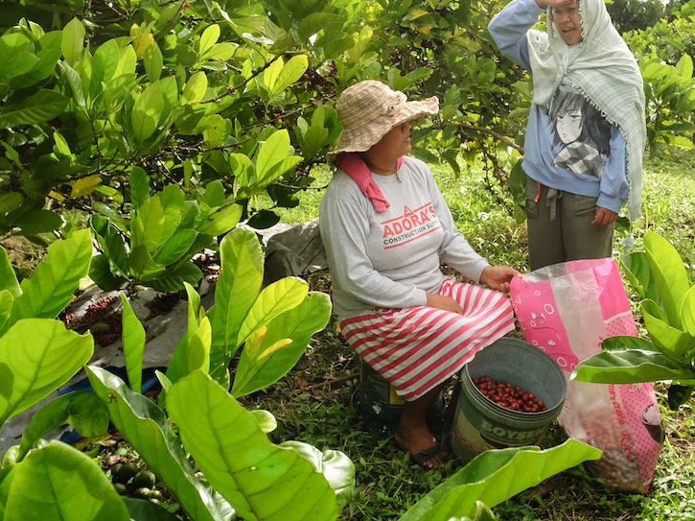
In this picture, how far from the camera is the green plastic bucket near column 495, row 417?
Roughly 6.9ft.
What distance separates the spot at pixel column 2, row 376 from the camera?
Roughly 2.4ft.
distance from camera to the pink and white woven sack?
Roughly 7.6ft.
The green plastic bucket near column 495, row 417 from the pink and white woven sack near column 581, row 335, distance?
Roughly 1.3ft.
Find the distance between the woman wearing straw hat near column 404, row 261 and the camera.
Roughly 7.9ft.
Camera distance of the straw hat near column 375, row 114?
Roughly 7.6ft.
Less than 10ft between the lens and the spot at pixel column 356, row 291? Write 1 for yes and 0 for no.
1
